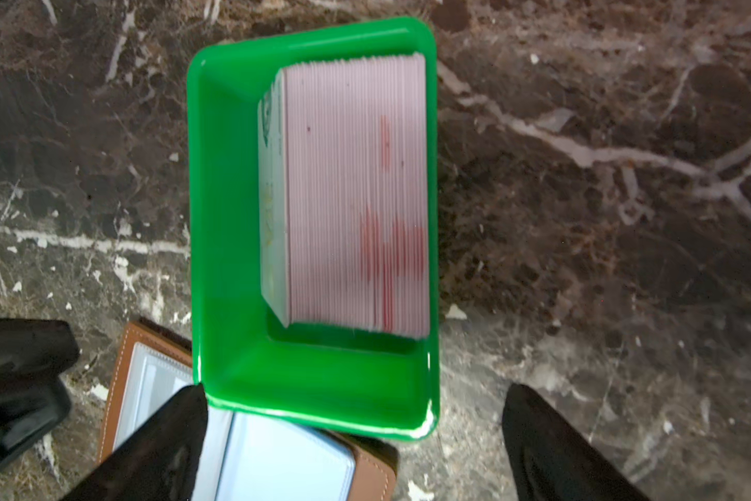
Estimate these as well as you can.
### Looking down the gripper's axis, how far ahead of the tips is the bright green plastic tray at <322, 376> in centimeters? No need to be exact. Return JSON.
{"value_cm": 4}

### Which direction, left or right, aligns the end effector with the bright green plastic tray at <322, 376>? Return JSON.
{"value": "left"}

